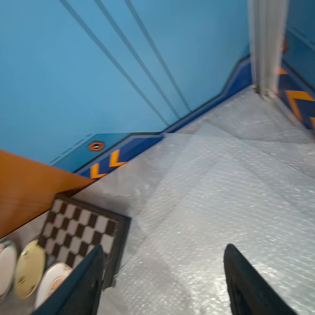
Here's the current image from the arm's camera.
Operator: how far do the fingers have to go forward to get to the sheets at (244,204)
A rough figure will do. Tell me briefly.
Robot: Looks like 22cm.
Operator: Does the end effector have to travel left to line up with the sheets at (244,204)?
Robot: No
